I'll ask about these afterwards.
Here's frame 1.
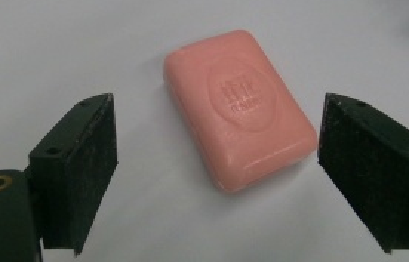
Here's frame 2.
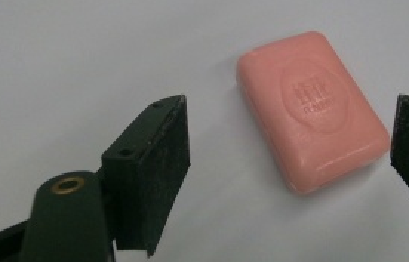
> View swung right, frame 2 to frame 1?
Yes.
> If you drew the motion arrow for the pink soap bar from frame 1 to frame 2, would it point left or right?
Right.
